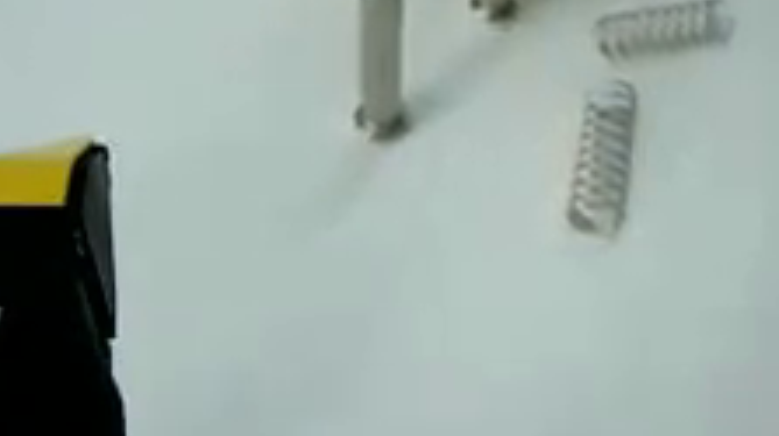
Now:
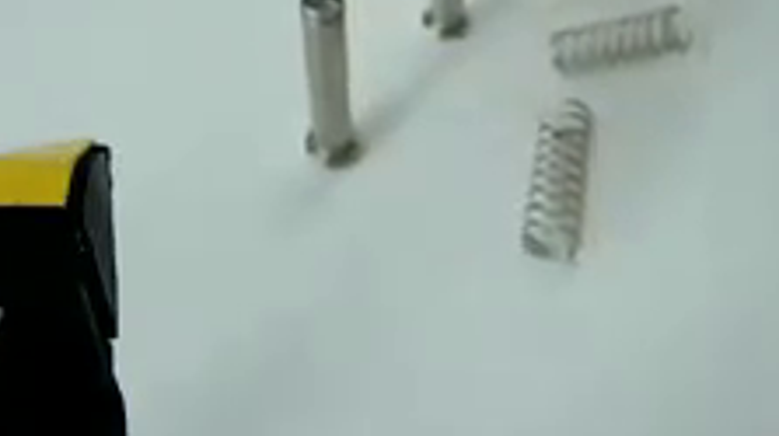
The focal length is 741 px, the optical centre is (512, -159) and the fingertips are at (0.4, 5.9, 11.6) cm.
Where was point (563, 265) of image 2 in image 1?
[604, 242]
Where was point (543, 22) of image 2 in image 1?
[588, 8]
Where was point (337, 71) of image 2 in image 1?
[390, 44]
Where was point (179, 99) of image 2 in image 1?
[212, 87]
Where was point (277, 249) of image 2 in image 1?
[317, 226]
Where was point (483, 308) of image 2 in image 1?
[517, 288]
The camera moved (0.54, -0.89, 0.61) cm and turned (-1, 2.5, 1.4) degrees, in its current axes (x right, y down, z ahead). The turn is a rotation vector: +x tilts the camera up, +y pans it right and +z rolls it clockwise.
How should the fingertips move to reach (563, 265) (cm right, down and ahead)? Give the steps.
In image 1: (604, 242)
Lens distortion: too large to triangulate
Depth ≈ 17.5 cm
Right of the camera ≈ 1.4 cm
Down from the camera ≈ 11.4 cm
Offset = (right, down, depth) - fingertips = (1.4, 11.4, 17.5) - (0.4, 5.9, 11.6) = (1.0, 5.5, 5.9) cm
If I closed now, would that point be between the fingertips? no
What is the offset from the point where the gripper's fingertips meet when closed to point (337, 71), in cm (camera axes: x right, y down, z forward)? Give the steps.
In image 1: (390, 44)
Lens distortion: too large to triangulate
Depth ≈ 18.6 cm
Right of the camera ≈ -4.7 cm
Down from the camera ≈ 6.1 cm
Offset = (right, down, depth) - fingertips = (-4.7, 6.1, 18.6) - (0.4, 5.9, 11.6) = (-5.1, 0.2, 7.0) cm
If I closed now, would that point be between the fingertips? no
